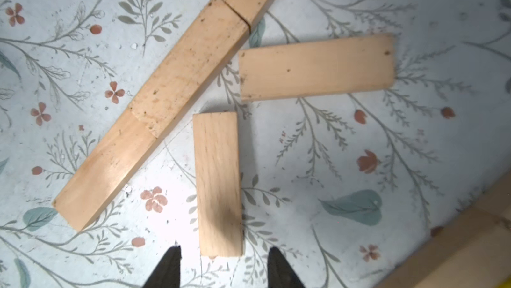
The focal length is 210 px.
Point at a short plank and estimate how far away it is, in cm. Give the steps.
Position in the image: (216, 182)
Edge pixels: (196, 186), (240, 183)
Size in pixels = sqrt((240 - 196)^2 + (186 - 183)^2) = 44 px
True size: about 2.5 cm
Depth = focal length * true size / size in pixels = 210 * 2.5 / 44 = 11.9 cm
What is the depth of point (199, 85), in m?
0.12
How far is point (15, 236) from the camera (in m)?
0.15
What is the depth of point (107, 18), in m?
0.14
